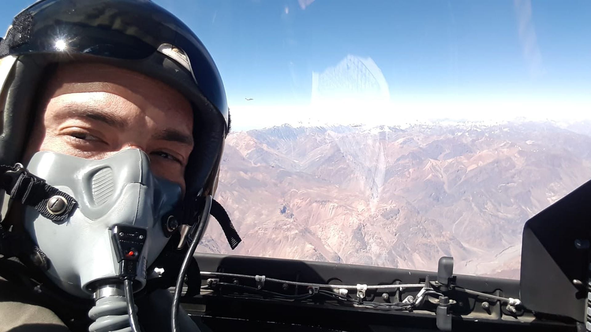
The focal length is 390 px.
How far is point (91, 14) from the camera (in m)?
0.384
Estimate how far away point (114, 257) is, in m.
0.326
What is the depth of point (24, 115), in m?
0.362
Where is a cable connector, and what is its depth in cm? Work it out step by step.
Pixel: (128, 249)
Edge pixels: (127, 226), (128, 279)
Span in pixels = sqrt((128 - 127)**2 + (279 - 226)**2) = 53 px
Real span ~ 4.6 cm
Distance = focal length * real span / span in pixels = 390 * 4.6 / 53 = 33.8 cm
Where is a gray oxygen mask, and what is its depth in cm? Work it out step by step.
Pixel: (100, 216)
Edge pixels: (50, 278), (148, 157)
Span in pixels = sqrt((148 - 50)**2 + (278 - 157)**2) = 156 px
Real span ~ 13.9 cm
Distance = focal length * real span / span in pixels = 390 * 13.9 / 156 = 34.8 cm
